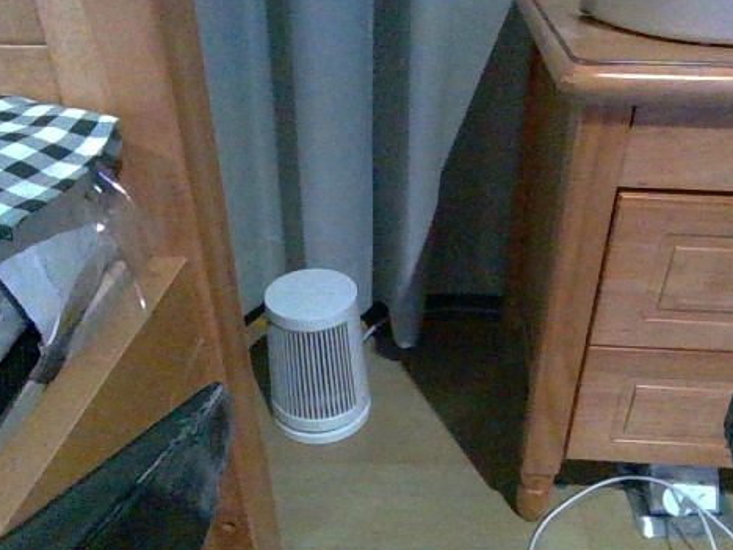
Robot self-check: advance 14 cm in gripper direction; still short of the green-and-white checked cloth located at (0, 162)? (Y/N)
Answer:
Y.
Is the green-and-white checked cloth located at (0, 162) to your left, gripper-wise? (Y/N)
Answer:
Y.
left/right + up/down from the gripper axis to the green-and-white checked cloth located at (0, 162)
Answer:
Left: 20.7 cm / down: 2.8 cm.
